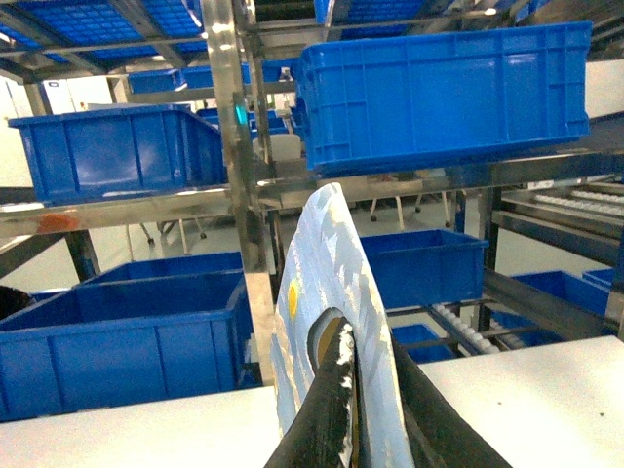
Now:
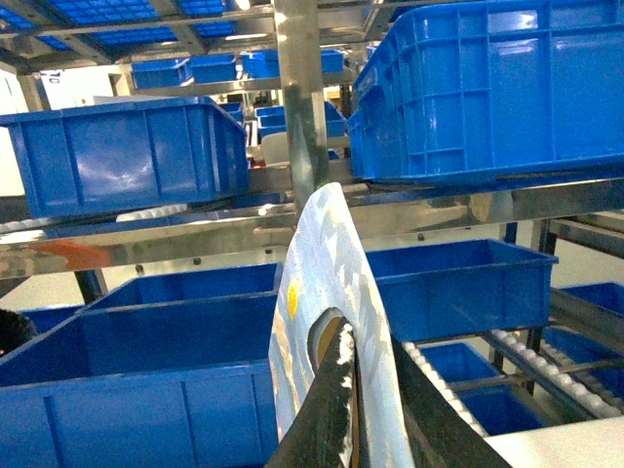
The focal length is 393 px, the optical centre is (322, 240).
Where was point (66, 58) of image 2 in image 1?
[66, 69]
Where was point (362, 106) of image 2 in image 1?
[299, 111]
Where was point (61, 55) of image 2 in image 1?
[62, 66]
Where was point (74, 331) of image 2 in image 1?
[71, 300]
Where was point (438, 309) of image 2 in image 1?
[384, 285]
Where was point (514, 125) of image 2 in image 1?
[387, 126]
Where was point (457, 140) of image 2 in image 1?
[345, 137]
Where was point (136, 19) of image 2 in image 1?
[125, 38]
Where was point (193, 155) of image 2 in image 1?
[169, 151]
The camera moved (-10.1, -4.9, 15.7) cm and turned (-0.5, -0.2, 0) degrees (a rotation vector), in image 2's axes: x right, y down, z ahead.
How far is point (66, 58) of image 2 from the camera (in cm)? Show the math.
Match in image 1: (66, 69)
Lens distortion: small
With the camera's turn undone = (66, 69) rotated by (0.5, 0.2, 0) degrees = (67, 65)
Shift in y = 65 − 58 = 7 px, too small to triangulate
Estimated depth ≈ 94.1 cm
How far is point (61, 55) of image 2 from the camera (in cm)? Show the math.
Match in image 1: (62, 66)
Lens distortion: small
With the camera's turn undone = (62, 66) rotated by (0.5, 0.2, 0) degrees = (63, 62)
Shift in y = 62 − 55 = 7 px, too small to triangulate
Estimated depth ≈ 93.6 cm
